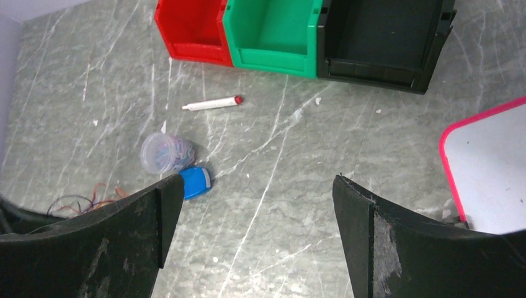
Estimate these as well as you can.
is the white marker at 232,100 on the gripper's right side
no
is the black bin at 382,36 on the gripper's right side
yes
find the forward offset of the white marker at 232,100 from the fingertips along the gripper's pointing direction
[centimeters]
22.5 centimeters
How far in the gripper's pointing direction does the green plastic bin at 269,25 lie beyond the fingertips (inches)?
12.2 inches
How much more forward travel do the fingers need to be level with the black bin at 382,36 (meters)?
0.238 meters
